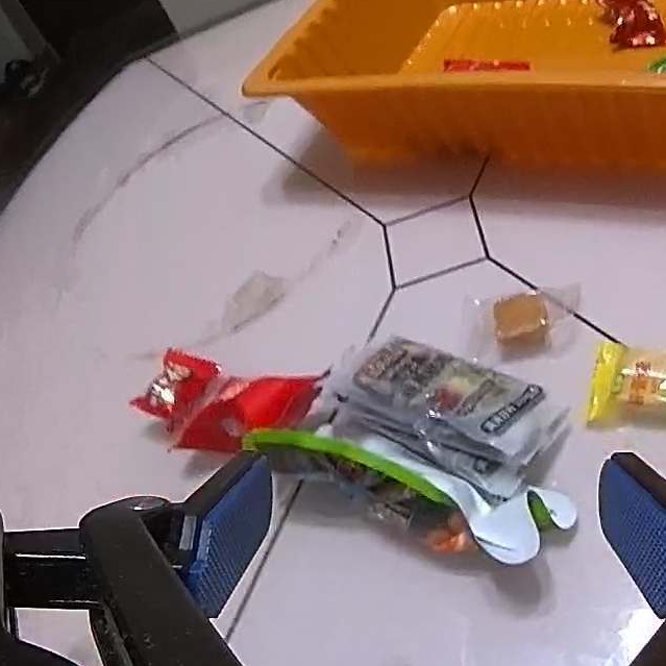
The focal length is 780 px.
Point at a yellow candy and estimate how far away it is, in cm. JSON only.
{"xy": [649, 381], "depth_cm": 26.6}
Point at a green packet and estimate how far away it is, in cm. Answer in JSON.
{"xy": [373, 477], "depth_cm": 25.6}
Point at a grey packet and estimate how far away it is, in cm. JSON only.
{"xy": [452, 398], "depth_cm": 27.0}
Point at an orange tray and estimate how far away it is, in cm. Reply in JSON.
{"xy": [540, 127], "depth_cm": 35.6}
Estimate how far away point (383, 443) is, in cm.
27.0
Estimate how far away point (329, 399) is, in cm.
29.1
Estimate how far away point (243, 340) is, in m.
0.366
